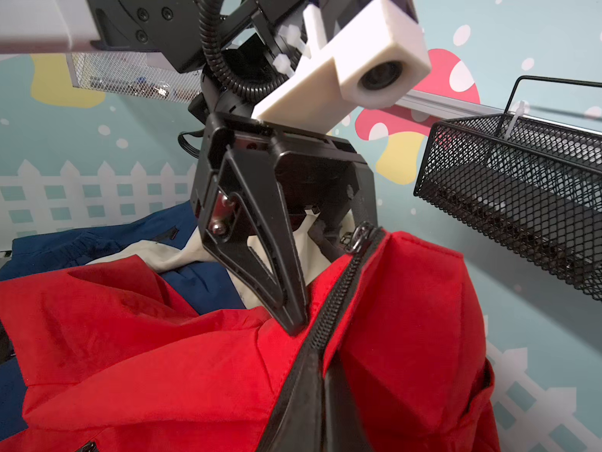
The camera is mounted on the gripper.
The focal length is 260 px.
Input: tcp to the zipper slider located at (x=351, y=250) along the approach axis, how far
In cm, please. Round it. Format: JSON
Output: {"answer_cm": 3}
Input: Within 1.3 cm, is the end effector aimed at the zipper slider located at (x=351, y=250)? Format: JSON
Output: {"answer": false}
